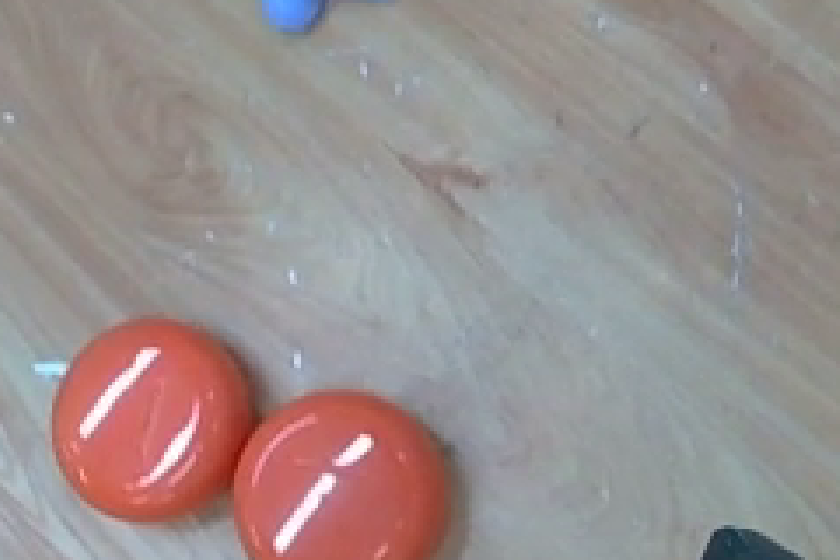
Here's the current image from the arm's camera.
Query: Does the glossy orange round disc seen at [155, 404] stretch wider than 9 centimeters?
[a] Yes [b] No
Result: b
